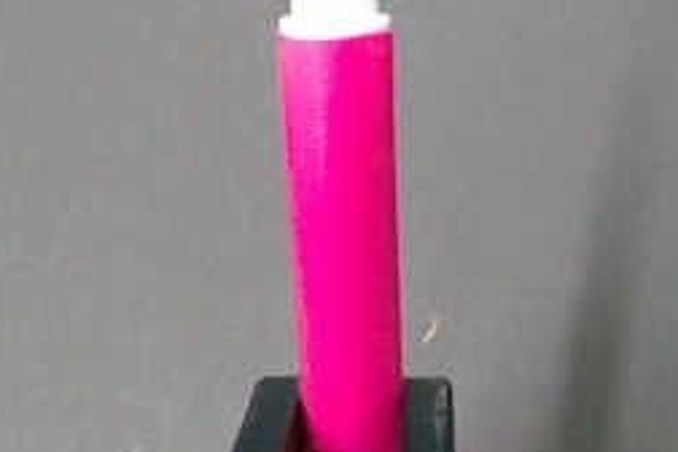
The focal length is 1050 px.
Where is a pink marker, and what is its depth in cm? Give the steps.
Pixel: (334, 36)
Endpoints: (297, 322), (399, 319)
Size in the image = sqrt((399 - 297)^2 + (322 - 319)^2) = 102 px
True size: about 1.4 cm
Distance = focal length * true size / size in the image = 1050 * 1.4 / 102 = 14.4 cm
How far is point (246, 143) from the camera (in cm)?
34.9
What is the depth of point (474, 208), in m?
0.34
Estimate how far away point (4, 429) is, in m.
0.31
